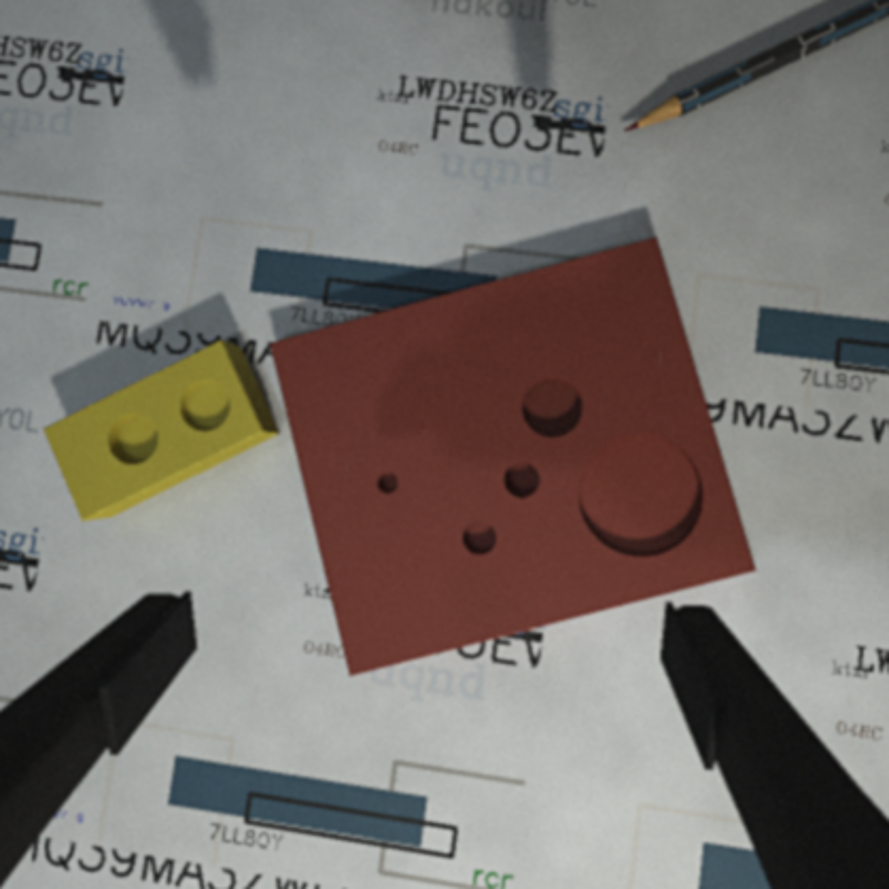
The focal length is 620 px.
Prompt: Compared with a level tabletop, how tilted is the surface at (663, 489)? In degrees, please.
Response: 0

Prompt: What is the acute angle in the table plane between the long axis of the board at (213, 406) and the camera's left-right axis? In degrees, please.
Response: 26

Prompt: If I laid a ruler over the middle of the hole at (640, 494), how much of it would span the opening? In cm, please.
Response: 4

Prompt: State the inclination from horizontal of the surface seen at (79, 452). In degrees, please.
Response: 0

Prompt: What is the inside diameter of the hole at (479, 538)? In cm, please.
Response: 1

